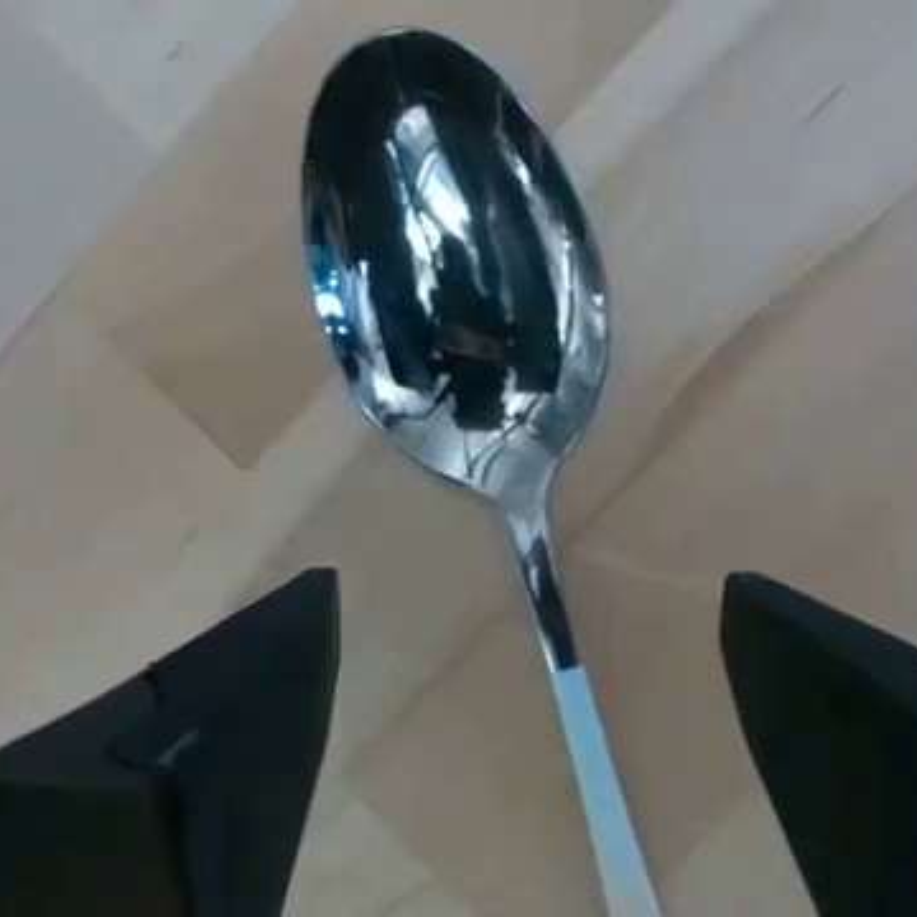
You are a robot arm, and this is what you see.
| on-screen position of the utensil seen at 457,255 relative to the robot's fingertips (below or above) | above |
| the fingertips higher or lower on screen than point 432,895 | higher |
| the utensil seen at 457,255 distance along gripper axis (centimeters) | 2.6 |
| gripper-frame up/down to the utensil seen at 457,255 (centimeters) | up: 4.3 |
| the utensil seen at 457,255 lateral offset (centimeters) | left: 0.6 |
